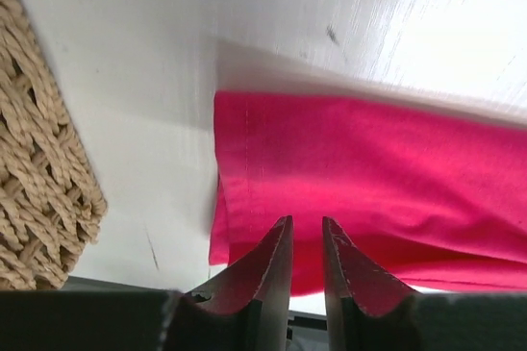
### How far in the gripper's pointing direction does the woven basket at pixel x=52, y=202 lie beyond the fingertips?
1.8 centimetres

### Looking at this frame, how far are the fingertips from the pink cloth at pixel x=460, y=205?
7.6 centimetres

### Sideways move to line up with the woven basket, please.
11.6 centimetres to the left

